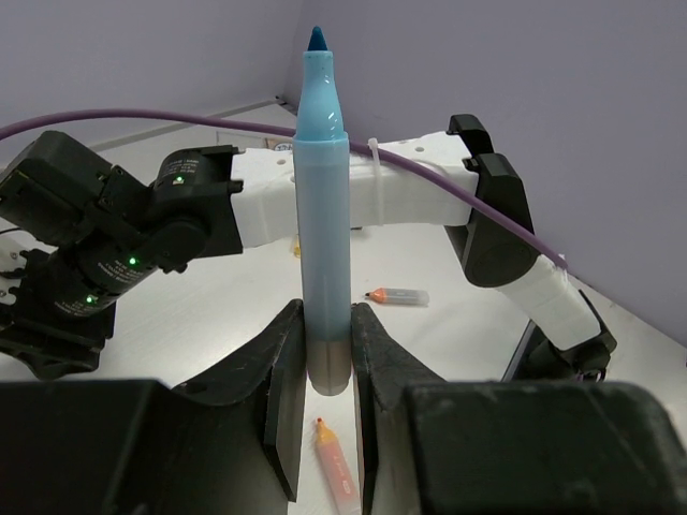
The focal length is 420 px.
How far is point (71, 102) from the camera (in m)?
0.619
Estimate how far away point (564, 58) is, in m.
0.660
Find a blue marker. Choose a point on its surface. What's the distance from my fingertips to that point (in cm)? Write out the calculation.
Where the fingertips would meet: pixel (330, 309), depth ≈ 14.9 cm
Blue marker: pixel (320, 142), depth ≈ 9.8 cm
Ahead = object depth − fingertip depth = 9.8 − 14.9 = -5.1 cm
Right of the fingertips ≈ 0.0 cm
Down from the fingertips ≈ -4.5 cm
Distance = √(ahead² + right² + down²) = √((-5.1)² + 0.0² + (-4.5)²) = 6.8 cm
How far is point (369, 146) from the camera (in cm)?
31.1
